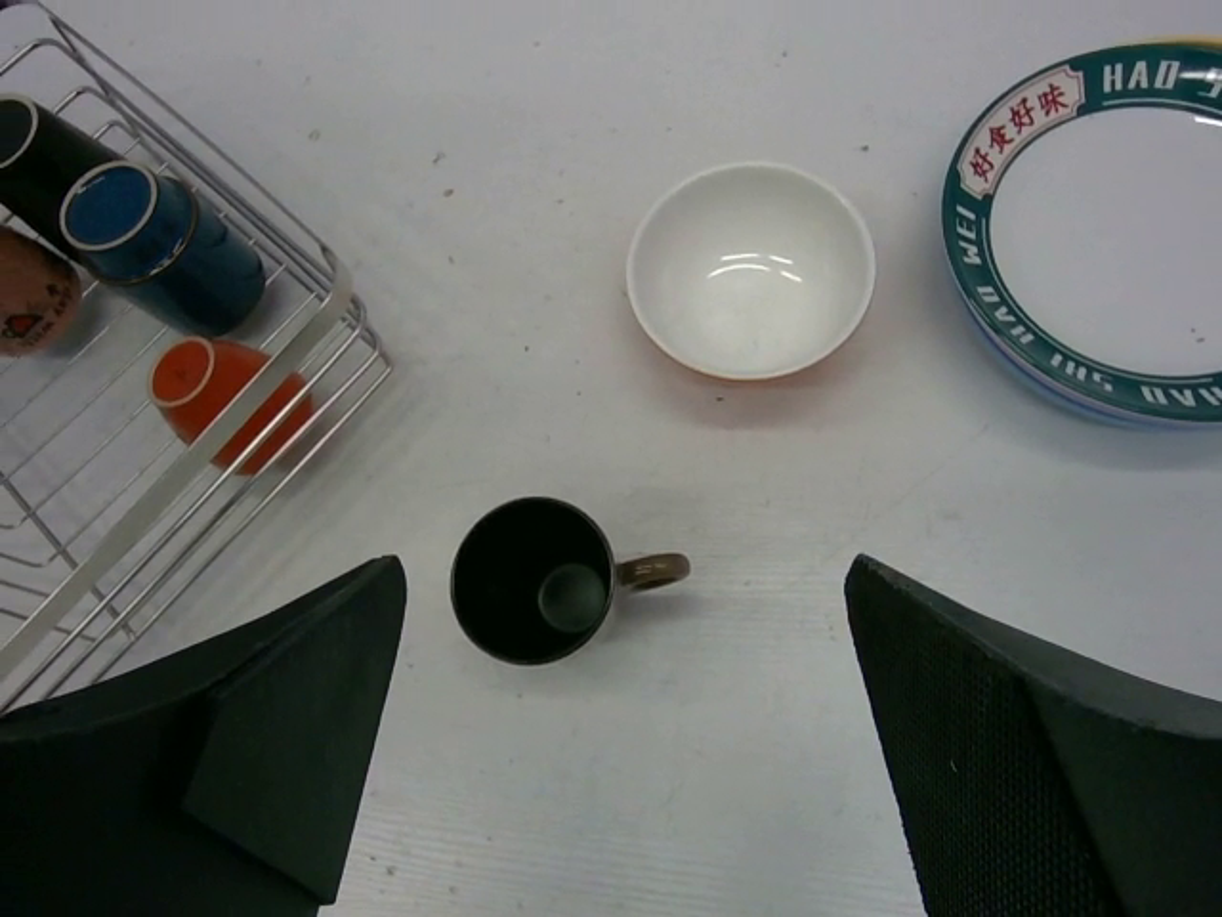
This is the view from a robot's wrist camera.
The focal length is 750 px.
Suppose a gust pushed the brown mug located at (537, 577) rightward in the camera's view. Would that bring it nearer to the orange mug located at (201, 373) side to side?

no

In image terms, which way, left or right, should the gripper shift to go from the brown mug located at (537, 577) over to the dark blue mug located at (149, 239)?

left

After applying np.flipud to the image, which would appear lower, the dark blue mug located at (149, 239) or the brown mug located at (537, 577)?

the dark blue mug

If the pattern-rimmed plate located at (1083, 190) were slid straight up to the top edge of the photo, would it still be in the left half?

no

